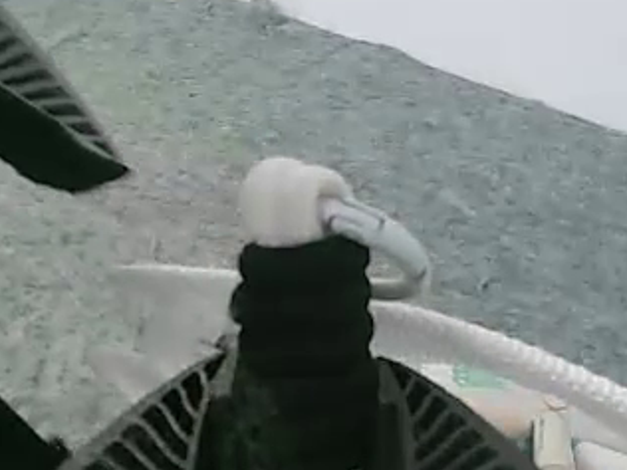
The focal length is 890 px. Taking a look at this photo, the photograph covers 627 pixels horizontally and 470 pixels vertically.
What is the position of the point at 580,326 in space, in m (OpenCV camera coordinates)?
(0.111, 0.038, 0.370)

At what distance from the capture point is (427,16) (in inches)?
21.30

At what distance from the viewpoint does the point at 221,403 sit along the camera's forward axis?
0.405 ft

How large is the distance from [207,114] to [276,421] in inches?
15.55

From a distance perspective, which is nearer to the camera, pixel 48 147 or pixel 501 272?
pixel 48 147

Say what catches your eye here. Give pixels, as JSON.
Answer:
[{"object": "stationery", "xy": [542, 437]}]

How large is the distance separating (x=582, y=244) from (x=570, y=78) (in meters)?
0.128

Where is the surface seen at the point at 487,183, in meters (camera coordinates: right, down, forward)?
(0.089, -0.026, 0.452)

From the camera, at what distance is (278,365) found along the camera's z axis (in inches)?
4.76

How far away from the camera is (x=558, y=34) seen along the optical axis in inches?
19.37

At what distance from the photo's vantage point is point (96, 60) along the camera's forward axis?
0.539m

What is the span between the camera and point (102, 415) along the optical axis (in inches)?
12.90

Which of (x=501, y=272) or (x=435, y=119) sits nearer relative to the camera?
(x=501, y=272)

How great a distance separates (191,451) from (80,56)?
468 mm

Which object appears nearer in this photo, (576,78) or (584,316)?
(584,316)

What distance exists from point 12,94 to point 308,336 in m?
0.077

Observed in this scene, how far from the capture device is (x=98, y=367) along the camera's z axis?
345 millimetres

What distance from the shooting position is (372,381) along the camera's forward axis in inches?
4.90
